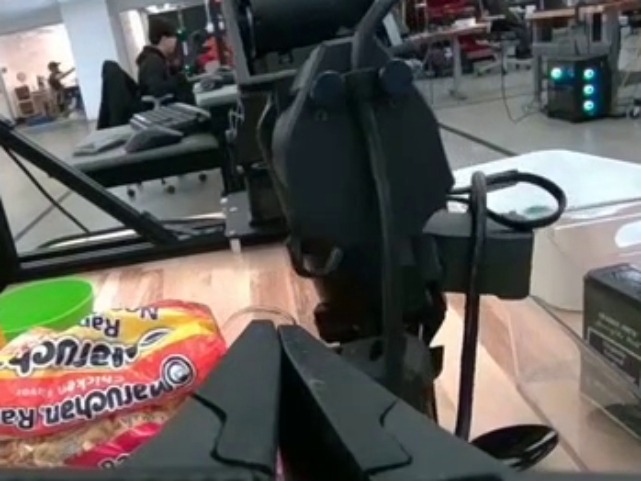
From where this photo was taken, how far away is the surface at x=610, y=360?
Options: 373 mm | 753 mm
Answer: 373 mm
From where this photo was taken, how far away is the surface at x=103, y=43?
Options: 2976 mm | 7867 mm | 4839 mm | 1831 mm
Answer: 4839 mm
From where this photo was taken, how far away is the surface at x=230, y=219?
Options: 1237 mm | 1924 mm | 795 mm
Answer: 795 mm
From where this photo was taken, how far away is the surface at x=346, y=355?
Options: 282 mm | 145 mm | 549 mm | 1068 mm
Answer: 282 mm
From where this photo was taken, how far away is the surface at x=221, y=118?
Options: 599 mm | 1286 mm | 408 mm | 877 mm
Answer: 1286 mm
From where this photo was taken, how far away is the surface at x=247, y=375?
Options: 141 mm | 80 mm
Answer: 80 mm
